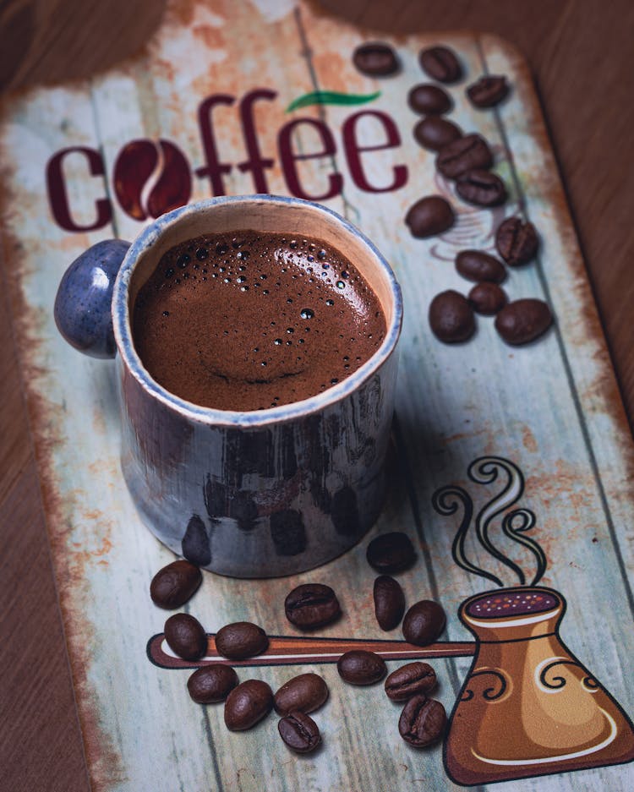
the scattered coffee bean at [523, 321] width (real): 1.0 centimetres.
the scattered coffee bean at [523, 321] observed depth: 44.6 centimetres.
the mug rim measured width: 5.8 centimetres.
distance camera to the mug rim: 37.4 centimetres.
